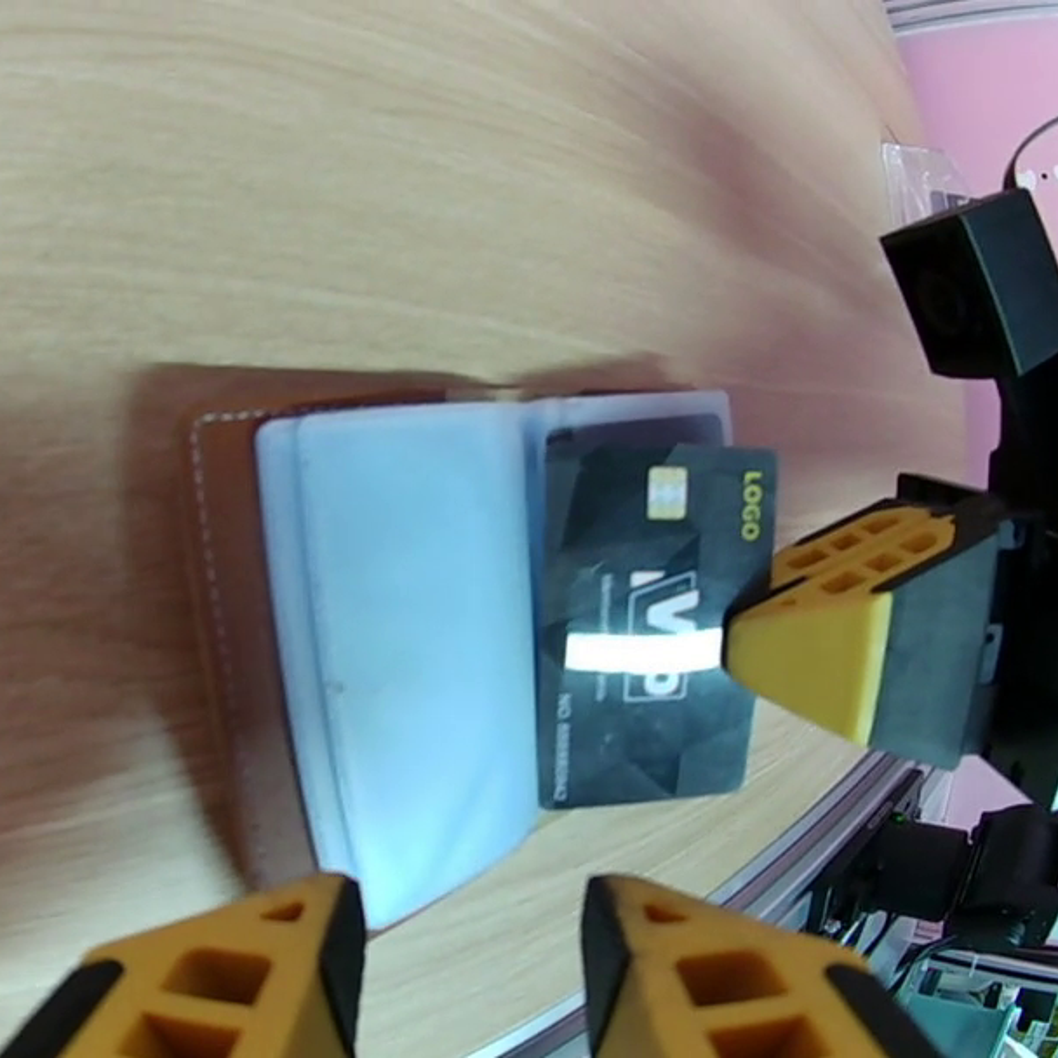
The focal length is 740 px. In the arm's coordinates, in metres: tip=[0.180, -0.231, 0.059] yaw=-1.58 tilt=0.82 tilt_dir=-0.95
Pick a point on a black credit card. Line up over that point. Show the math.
Black credit card: at (660, 522)
Spot straight below the gripper: (330, 817)
Error right in the image ~ 0.075 m
Error up in the image ~ 0.051 m
Image right, in the arm's axes = (cos(yaw), sin(yaw)) = (cos(-1.58), sin(-1.58)) = (-0.009, -1.000)
Image up, in the arm's axes = (-sin(yaw), cos(yaw)) = (1.000, -0.009)
Move = error right * image right + error up * image up = 0.075 * (-0.009, -1.000) + 0.051 * (1.000, -0.009) = (0.050, -0.075) m
Goal = tip + move = (0.180, -0.231) + (0.050, -0.075) = (0.230, -0.306) m
Distance to move = sqrt(0.050**2 + (-0.075)**2) = 0.090 m
Lined up already (within 0.02 m)? 0.090 >= 0.02, so no
